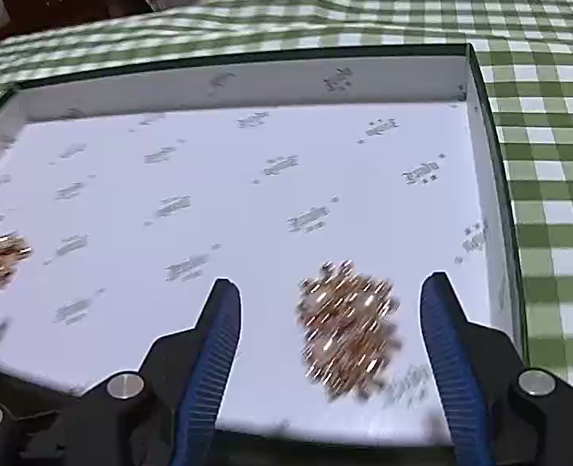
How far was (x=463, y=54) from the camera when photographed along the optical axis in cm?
24.2

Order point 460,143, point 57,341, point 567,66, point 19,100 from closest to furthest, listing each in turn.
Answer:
point 57,341, point 460,143, point 567,66, point 19,100

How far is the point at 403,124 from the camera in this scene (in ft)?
0.837

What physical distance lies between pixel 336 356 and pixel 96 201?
166 mm

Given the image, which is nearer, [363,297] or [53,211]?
[363,297]

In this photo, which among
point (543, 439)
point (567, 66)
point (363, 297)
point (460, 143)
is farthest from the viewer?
point (567, 66)

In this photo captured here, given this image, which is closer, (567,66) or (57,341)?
(57,341)

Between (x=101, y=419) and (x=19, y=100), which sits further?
(x=19, y=100)

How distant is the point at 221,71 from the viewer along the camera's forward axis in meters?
0.284

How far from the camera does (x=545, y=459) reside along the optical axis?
0.195ft

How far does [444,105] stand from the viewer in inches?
10.23

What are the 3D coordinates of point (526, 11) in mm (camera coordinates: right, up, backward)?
(215, 196, -370)

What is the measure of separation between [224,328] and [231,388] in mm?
77

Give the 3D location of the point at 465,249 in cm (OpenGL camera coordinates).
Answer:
(7.4, -0.8, -19.4)

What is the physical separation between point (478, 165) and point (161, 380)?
0.184 meters

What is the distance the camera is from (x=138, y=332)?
198mm

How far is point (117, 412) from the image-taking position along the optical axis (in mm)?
74

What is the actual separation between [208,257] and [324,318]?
6.8cm

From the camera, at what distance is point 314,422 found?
16.0 centimetres

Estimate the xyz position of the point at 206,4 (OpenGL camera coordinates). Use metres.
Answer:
(-0.084, 0.225, -0.448)

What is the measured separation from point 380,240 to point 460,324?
0.113m

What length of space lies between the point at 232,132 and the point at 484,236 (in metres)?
0.154

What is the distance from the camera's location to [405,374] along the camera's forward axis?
165 millimetres
